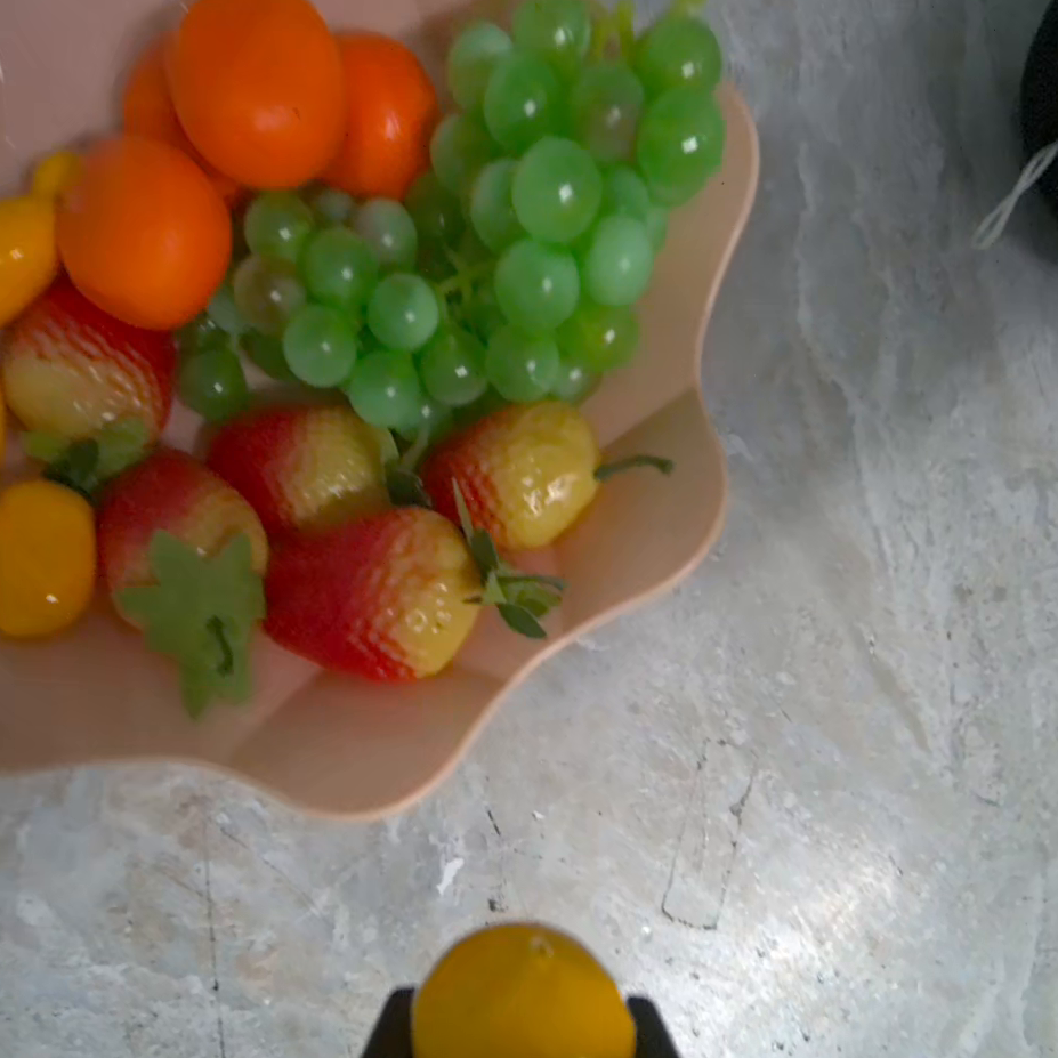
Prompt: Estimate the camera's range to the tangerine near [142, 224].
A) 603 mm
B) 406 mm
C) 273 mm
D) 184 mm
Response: D

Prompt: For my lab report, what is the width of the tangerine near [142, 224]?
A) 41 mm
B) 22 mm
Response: A

